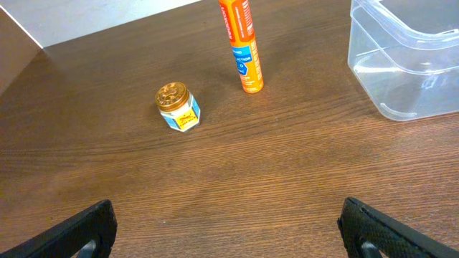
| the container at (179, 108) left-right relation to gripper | left |
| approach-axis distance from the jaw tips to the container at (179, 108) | 176 millimetres |
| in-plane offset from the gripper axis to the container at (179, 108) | 57 millimetres left, then 22 millimetres down |
